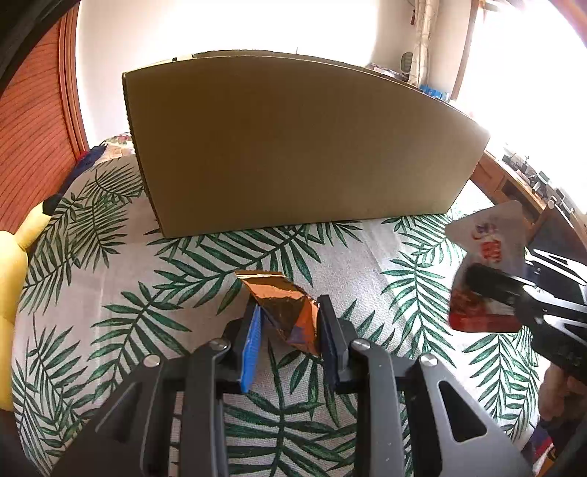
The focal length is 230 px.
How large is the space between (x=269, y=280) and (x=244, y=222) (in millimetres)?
62

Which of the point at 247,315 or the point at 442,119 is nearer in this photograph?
the point at 247,315

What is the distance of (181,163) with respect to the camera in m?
0.110

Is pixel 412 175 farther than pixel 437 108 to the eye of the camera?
Yes

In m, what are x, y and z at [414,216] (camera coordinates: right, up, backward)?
(0.131, 0.029, -0.215)

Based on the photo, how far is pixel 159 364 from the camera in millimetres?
62

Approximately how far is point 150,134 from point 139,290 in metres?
0.097

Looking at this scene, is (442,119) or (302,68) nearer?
(302,68)

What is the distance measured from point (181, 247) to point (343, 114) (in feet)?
0.456

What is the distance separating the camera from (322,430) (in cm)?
8.6

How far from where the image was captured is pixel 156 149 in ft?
0.319

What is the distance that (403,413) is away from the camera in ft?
0.298

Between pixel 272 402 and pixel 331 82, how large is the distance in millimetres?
166

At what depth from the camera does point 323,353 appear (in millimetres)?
92

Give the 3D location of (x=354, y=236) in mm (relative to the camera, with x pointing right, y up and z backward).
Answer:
(51, 6, -181)

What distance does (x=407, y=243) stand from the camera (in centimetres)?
18.6

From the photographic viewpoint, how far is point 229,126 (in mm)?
101

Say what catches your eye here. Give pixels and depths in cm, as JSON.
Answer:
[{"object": "cardboard box", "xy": [293, 155], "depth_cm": 12.6}, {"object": "orange foil snack", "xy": [282, 304], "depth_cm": 10.9}]
